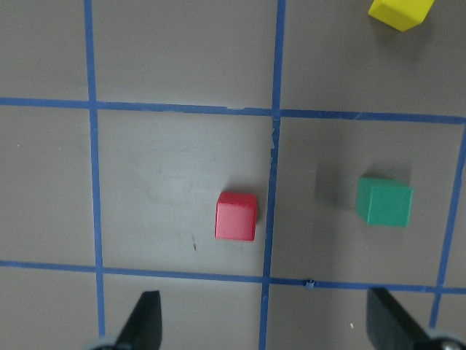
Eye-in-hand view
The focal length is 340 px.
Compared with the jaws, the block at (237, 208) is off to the left.
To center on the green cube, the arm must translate right.
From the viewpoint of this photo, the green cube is 39.7 cm away.
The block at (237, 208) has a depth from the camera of 40.9 cm.
